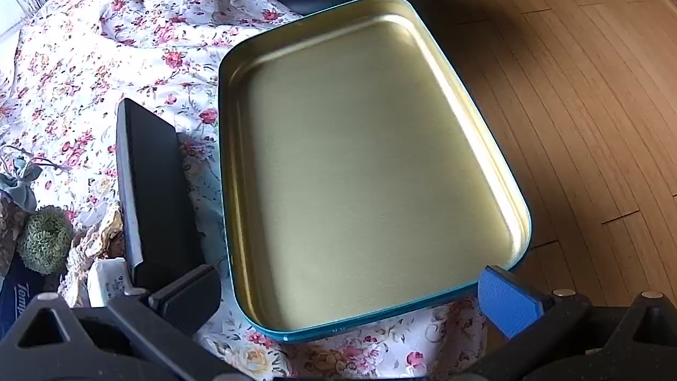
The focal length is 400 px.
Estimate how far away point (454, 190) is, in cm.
28.6
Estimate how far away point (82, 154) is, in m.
0.361
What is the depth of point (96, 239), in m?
0.262
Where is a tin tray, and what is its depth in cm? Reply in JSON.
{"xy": [370, 160], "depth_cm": 31.3}
